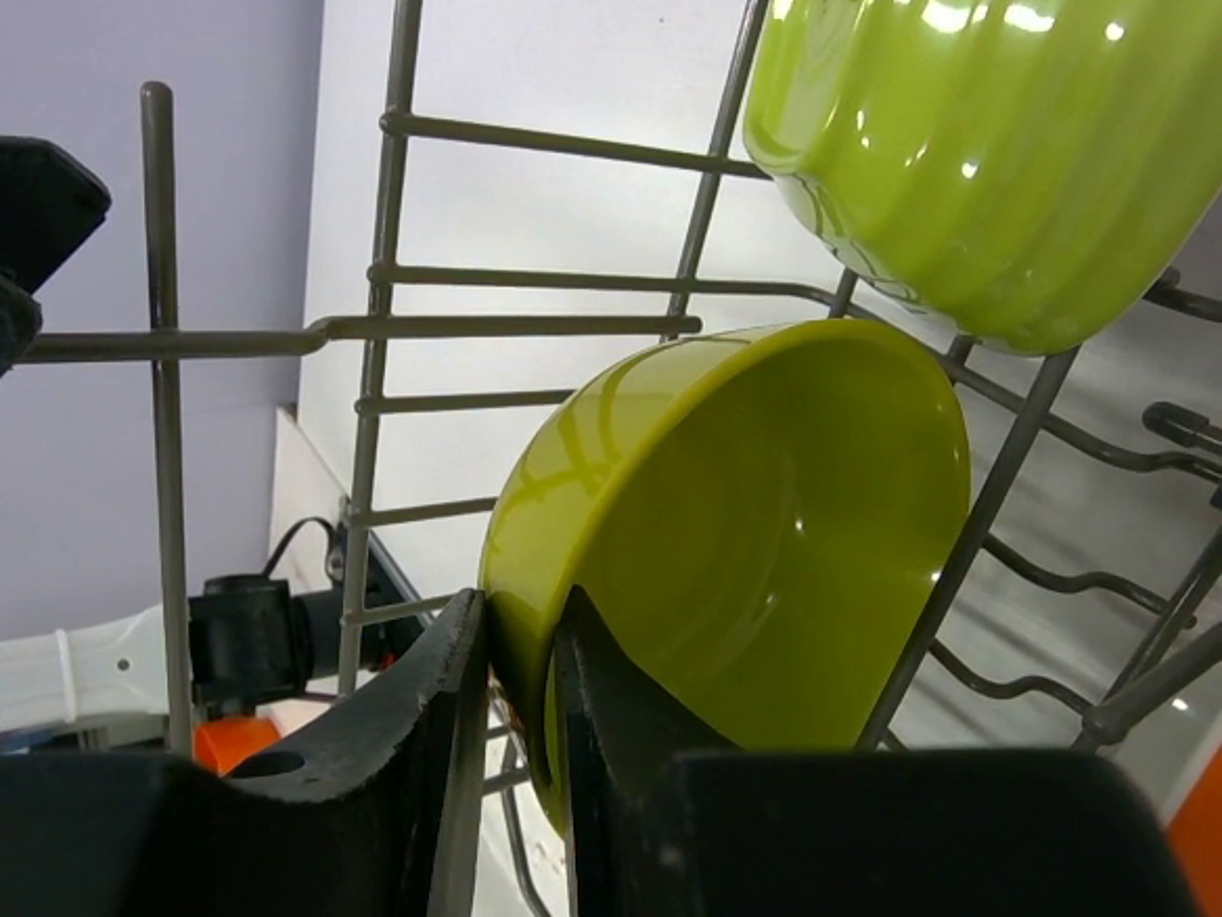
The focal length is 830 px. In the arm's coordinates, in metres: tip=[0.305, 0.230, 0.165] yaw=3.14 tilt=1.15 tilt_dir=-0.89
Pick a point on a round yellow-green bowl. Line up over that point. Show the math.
Round yellow-green bowl: pixel (750, 493)
Where the gripper would land: (826, 552)
Offset right in the image ≈ -0.010 m
Offset up in the image ≈ 0.015 m
Image right, in the arm's axes = (cos(yaw), sin(yaw)) = (cos(3.14), sin(3.14)) = (-1.000, 0.002)
Image up, in the arm's axes = (-sin(yaw), cos(yaw)) = (-0.002, -1.000)
Move = offset right × image right + offset up × image up = -0.010 × (-1.000, 0.002) + 0.015 × (-0.002, -1.000) = (0.010, -0.015) m
New position = tip + move = (0.305, 0.230) + (0.010, -0.015) = (0.315, 0.215) m
Length of the move = √(0.010² + (-0.015)²) = 0.018 m
Lined up before moving (within 0.02 m)? 0.018 < 0.02, so yes
